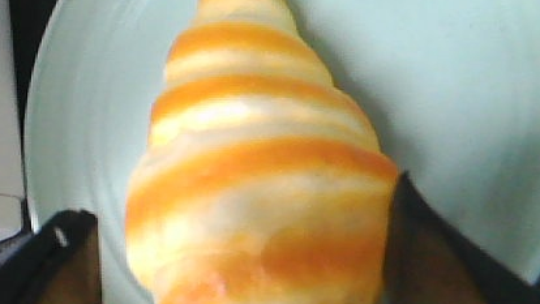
Quick one: depth of the bread? No need to be exact.

0.16 meters

